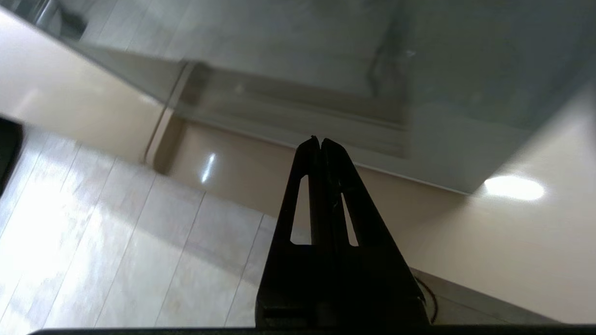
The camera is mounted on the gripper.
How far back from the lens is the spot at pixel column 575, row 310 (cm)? 26.7cm
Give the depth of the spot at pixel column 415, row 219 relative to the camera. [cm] 32.5cm
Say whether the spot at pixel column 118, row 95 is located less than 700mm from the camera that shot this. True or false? True
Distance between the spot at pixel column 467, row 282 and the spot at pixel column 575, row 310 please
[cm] 8.0cm
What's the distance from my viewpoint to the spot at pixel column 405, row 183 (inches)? 13.2in
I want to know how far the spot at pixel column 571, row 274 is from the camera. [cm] 27.3cm
